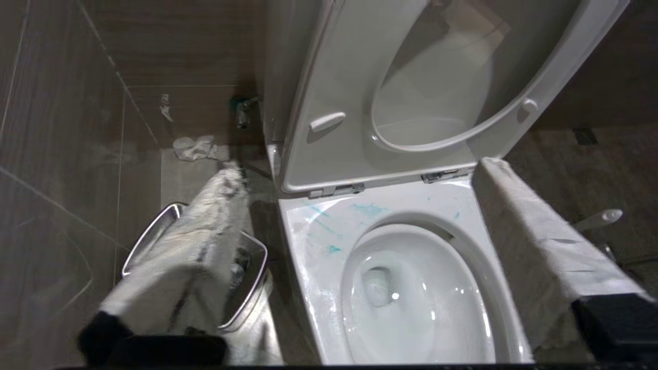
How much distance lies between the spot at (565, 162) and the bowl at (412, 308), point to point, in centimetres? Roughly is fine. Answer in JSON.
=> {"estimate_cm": 92}
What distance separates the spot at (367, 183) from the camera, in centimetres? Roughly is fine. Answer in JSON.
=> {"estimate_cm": 56}
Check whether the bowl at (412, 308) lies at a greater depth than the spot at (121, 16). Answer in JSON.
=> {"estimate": true}
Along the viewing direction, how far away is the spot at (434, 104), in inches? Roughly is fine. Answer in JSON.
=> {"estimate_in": 18}
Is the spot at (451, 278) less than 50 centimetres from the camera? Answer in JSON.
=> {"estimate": false}
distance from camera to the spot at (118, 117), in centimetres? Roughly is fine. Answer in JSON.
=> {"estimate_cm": 67}
